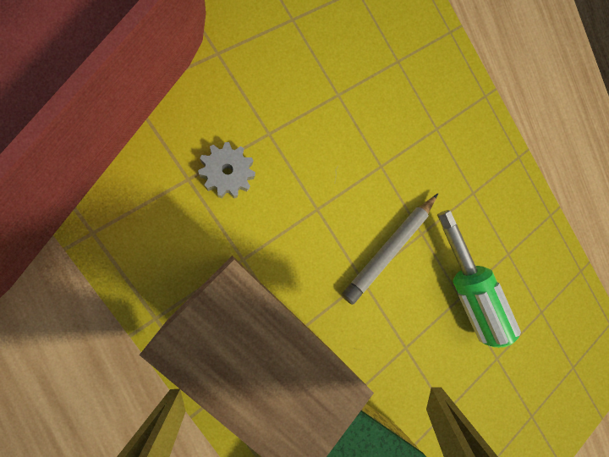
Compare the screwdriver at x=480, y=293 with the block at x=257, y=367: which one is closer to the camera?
The block is in front.
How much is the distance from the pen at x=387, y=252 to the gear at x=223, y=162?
I'd say 4.4 inches.
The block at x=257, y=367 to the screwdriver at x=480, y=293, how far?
Approximately 5.7 inches.
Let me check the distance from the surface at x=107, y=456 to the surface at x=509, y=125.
approx 13.1 inches
